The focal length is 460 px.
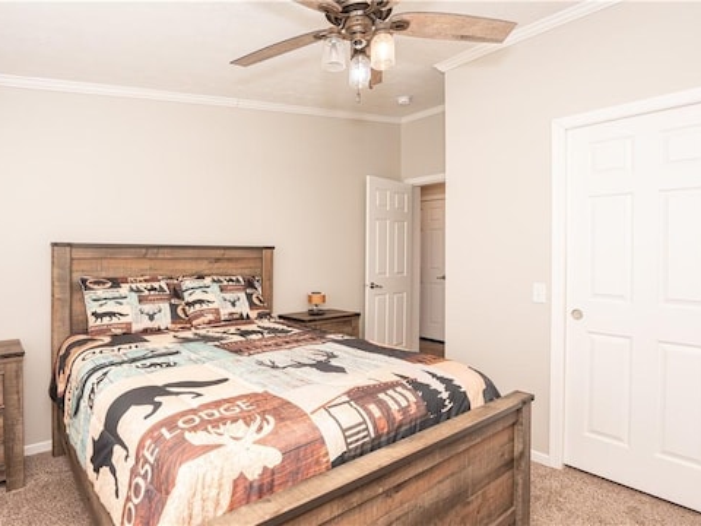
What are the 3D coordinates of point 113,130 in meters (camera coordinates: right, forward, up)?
(-1.74, 3.22, 0.97)

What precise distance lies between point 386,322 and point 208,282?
1888 mm

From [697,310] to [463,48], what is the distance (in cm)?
198

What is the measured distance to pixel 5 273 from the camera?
283 cm

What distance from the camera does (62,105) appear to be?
9.95 ft

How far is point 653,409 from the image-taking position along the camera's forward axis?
8.37ft

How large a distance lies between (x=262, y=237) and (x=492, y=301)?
1928mm

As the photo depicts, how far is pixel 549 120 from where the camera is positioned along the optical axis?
2.85 m

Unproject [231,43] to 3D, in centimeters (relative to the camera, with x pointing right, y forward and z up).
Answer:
(-72, 270, 131)

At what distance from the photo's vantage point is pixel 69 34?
242 centimetres

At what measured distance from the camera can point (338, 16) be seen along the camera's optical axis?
1734 mm

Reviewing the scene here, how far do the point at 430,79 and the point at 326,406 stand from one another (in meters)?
2.83

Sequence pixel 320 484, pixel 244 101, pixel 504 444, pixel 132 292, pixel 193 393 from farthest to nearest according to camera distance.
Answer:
pixel 244 101, pixel 132 292, pixel 504 444, pixel 193 393, pixel 320 484

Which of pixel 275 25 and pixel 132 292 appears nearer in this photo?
pixel 275 25

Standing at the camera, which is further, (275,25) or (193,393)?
(275,25)

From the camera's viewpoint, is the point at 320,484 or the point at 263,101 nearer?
the point at 320,484

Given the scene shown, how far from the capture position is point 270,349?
93.5 inches

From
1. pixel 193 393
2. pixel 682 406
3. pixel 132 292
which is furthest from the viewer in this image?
pixel 132 292

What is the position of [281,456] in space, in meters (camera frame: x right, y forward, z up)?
(-0.20, 1.31, -0.55)

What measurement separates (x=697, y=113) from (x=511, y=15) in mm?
1042

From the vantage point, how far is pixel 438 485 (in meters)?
1.66

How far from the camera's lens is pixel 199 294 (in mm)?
3175

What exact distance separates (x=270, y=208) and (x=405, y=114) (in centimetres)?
165
